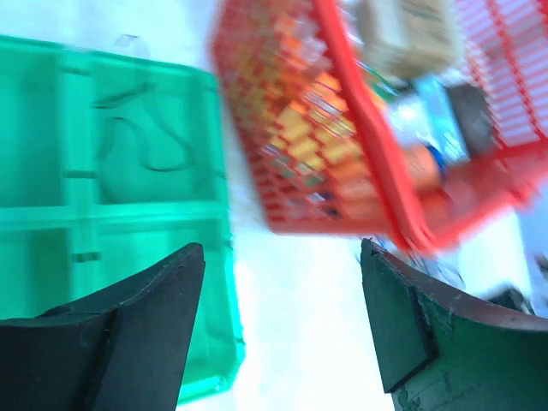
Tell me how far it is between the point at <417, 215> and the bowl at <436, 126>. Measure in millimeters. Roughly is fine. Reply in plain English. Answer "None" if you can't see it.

None

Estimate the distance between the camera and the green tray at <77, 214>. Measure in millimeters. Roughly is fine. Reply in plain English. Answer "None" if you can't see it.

Seen from the camera, the green tray at <77, 214> lies at a depth of 250 mm.

